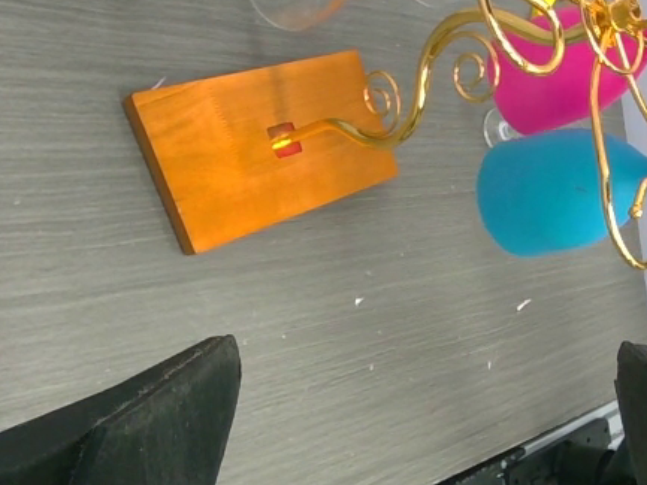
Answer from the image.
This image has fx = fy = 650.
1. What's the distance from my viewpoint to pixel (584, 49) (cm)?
about 40.9 cm
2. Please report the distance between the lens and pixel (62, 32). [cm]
about 47.5 cm
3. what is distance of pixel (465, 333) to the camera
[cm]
about 65.8 cm
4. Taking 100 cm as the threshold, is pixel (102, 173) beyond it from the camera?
no
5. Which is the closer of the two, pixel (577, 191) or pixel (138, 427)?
pixel (138, 427)
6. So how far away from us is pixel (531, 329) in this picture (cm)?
about 71.8 cm
